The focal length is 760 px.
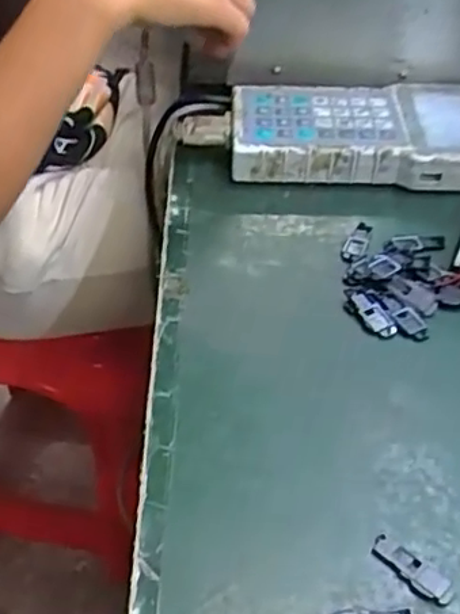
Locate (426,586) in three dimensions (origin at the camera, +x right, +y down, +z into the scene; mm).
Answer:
(87, 123, 330)

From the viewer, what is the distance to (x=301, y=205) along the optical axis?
1.771 feet

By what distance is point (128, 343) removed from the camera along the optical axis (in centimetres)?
82.1

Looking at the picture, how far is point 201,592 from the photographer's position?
0.326 m

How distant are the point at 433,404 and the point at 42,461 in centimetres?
93.5

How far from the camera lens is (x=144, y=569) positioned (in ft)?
1.094

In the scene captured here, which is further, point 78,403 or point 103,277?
point 78,403

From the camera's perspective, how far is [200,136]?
1.857ft

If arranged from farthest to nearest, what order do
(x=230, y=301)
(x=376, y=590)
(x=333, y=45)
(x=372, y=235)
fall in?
(x=333, y=45)
(x=372, y=235)
(x=230, y=301)
(x=376, y=590)

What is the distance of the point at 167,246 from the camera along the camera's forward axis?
504 mm

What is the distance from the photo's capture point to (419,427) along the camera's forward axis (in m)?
0.395

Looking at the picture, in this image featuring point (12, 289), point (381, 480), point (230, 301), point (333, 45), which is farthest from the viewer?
point (12, 289)

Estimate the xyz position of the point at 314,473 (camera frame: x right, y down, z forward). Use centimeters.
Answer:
(4.2, 8.3, 37.3)

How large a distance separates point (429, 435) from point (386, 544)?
0.071 meters

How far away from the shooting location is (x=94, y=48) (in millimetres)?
550

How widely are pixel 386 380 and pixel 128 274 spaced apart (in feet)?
1.140

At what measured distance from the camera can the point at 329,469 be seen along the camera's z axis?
376mm

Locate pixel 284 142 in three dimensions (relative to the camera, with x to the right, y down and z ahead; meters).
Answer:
(0.038, -0.116, 0.546)

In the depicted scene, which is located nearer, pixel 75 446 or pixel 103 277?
pixel 103 277

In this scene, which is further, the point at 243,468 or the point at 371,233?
the point at 371,233

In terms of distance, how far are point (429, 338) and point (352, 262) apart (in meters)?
0.074

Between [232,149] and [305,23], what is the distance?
0.469 ft

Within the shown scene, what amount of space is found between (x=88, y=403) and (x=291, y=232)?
1.451ft
